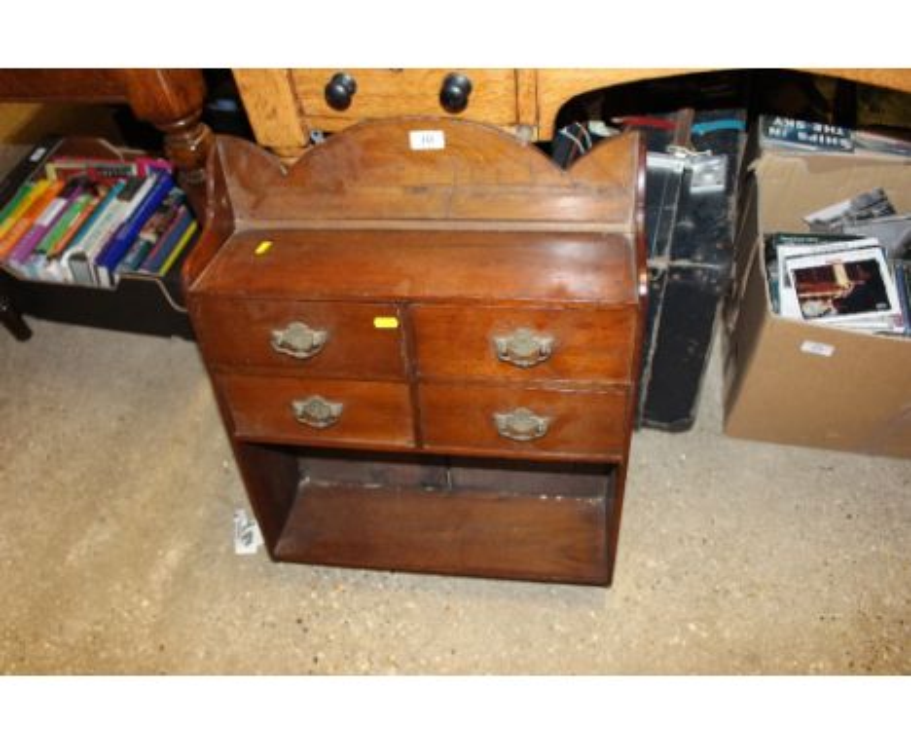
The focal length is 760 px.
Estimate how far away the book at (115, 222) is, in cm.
224.6
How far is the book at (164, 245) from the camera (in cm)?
221.1
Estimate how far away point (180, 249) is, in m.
2.214
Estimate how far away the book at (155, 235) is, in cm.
222.3
